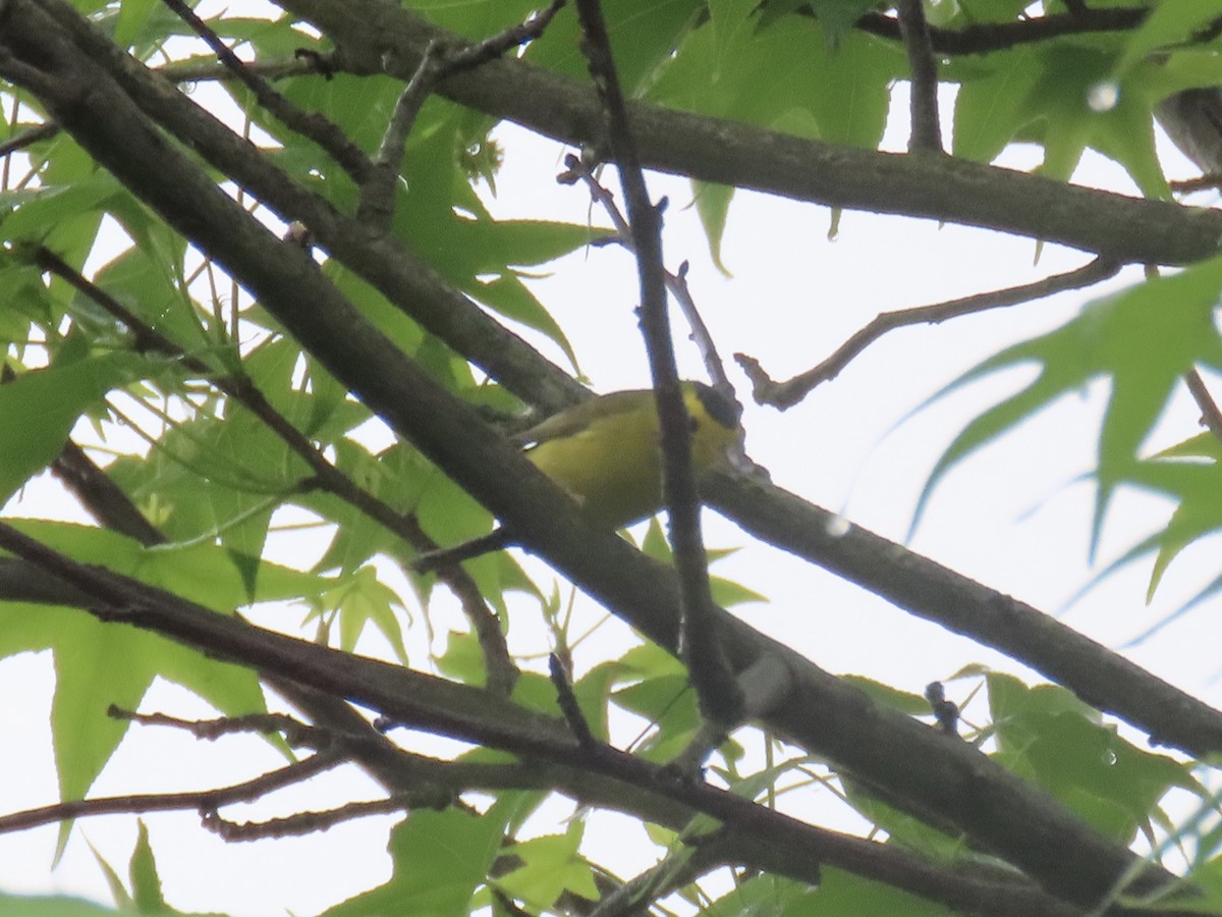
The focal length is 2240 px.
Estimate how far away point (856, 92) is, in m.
0.806
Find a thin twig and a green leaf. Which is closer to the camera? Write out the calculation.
Thin twig: at (914, 316), depth ≈ 82.1 cm
Green leaf: at (1081, 757), depth ≈ 71.8 cm
Depths: 71.8 < 82.1
Answer: green leaf
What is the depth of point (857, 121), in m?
0.810
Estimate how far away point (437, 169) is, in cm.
80.3
